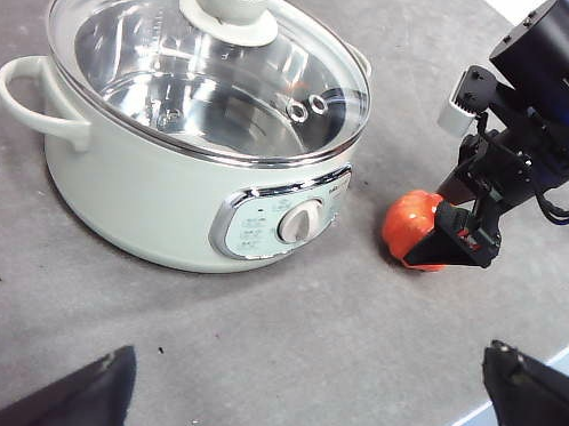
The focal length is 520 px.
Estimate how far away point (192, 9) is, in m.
0.354
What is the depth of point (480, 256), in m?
0.434
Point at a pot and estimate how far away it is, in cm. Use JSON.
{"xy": [249, 171], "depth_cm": 33.4}
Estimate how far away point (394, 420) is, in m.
0.403
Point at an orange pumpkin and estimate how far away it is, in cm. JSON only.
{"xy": [411, 215], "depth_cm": 48.4}
